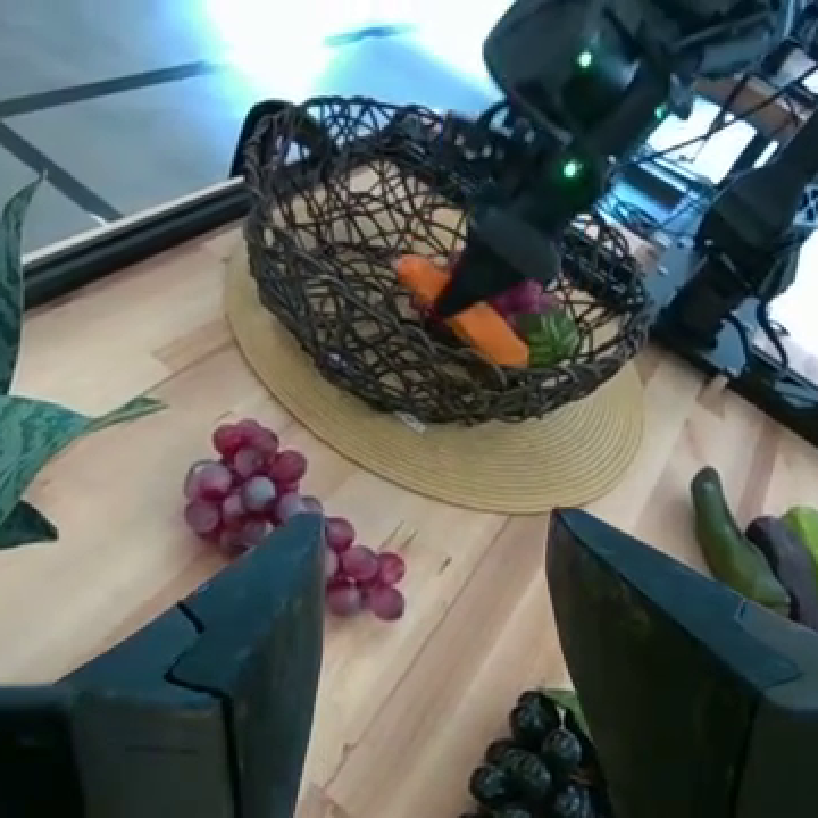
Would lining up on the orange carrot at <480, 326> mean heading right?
Yes.
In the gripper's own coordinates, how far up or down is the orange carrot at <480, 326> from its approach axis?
Down by 2.0 inches.
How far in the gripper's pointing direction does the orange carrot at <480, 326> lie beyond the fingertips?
14.1 inches.
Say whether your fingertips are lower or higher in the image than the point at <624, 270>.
Lower.
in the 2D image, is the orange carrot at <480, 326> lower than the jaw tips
No.
